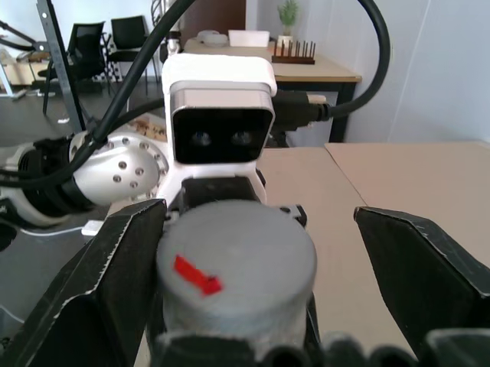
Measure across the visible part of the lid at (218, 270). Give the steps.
Actual size ≈ 4.3 cm
Edges: (156, 259), (313, 288)
Size in pixels = √((313 - 156)² + (288 - 259)²) = 160 px
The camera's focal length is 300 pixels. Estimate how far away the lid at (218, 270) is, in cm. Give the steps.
Distance from the camera = focal length · actual size / size in pixels = 300 · 4.3 / 160 = 8.1 cm
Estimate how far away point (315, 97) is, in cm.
15.1
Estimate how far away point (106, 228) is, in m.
0.070
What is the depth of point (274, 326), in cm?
7.6
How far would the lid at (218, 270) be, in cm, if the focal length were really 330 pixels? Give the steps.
Distance from the camera = focal length · actual size / size in pixels = 330 · 4.3 / 160 = 8.9 cm
